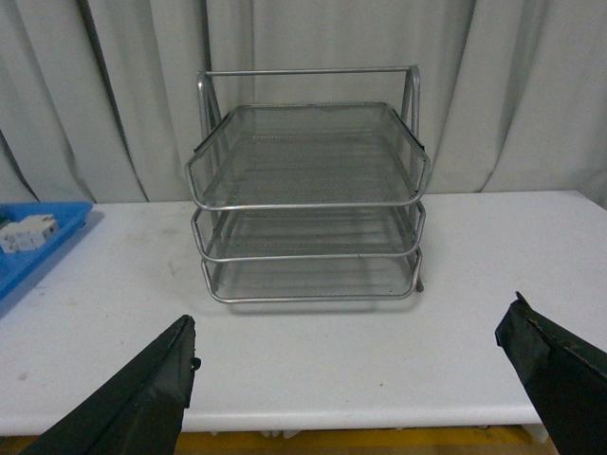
### For the spot at (x=529, y=182) and the spot at (x=408, y=285), how much farther from the camera is the first? I need it in inches.
~10.9 inches

### is the spot at (x=128, y=19) more distant from the lens than the spot at (x=457, y=399)
Yes or no?
yes

### which one closer to camera, the spot at (x=97, y=355) or the spot at (x=536, y=133)?
the spot at (x=97, y=355)

